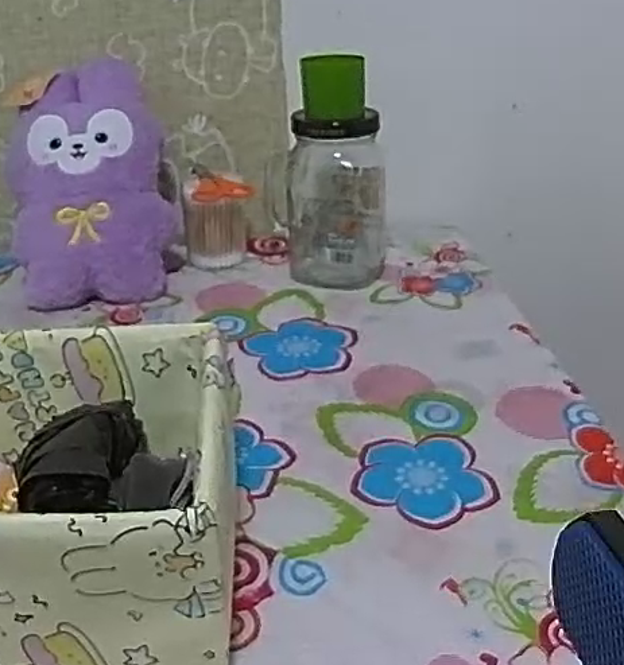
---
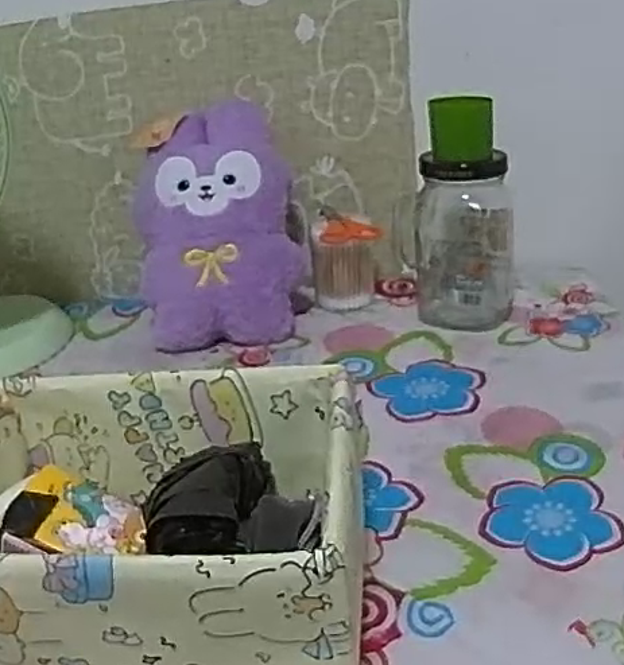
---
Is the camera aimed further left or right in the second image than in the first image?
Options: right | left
left
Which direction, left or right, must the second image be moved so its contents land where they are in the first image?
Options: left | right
left
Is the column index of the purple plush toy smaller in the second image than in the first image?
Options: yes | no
no
